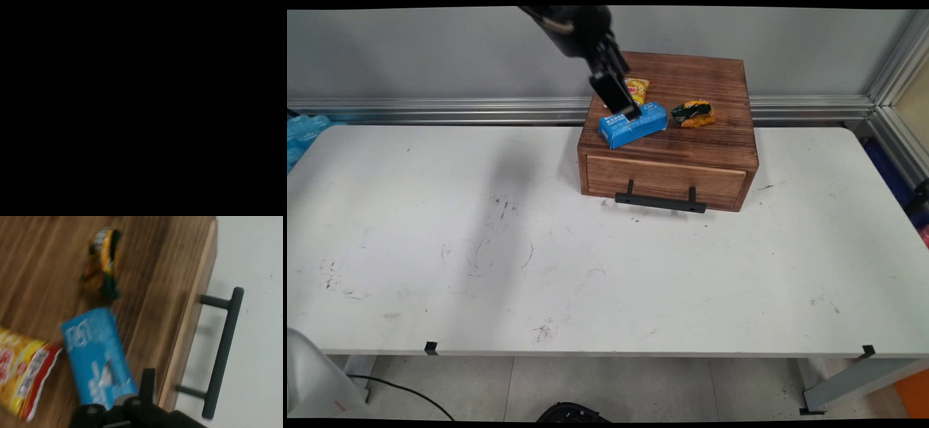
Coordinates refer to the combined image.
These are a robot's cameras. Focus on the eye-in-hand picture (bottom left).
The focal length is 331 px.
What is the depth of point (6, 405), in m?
0.353
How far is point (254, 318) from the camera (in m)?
0.515
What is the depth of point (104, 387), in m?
0.331
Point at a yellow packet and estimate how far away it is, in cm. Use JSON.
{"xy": [22, 376], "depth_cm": 35.1}
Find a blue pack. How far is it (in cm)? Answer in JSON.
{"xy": [98, 357], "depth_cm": 33.9}
